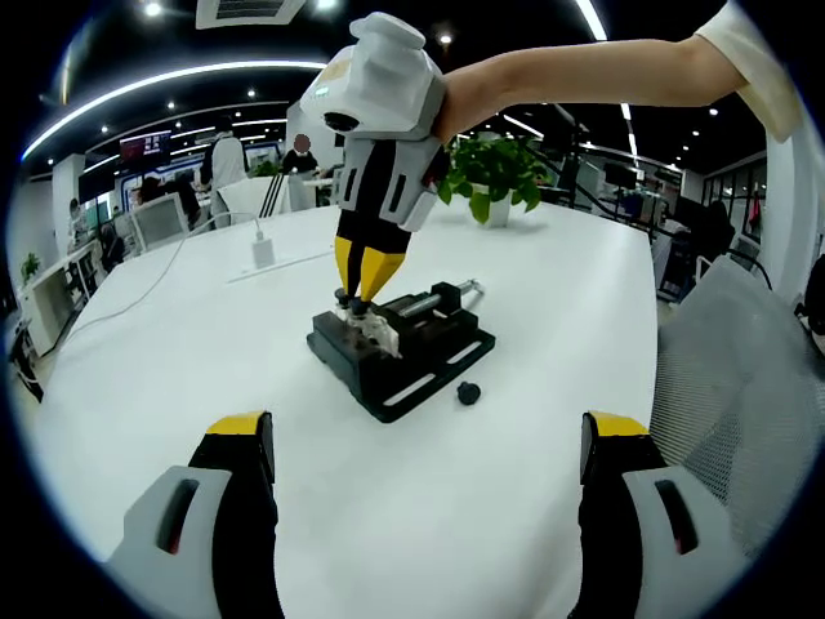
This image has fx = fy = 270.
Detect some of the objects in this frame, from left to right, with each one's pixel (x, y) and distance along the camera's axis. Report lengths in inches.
- white power adapter: [263, 250]; 16.8 in
- small black knob: [360, 307]; 8.5 in
- black bench vise: [436, 339]; 9.7 in
- small black knob: [468, 392]; 8.0 in
- green potted plant: [495, 176]; 27.2 in
- computer monitor: [615, 174]; 143.0 in

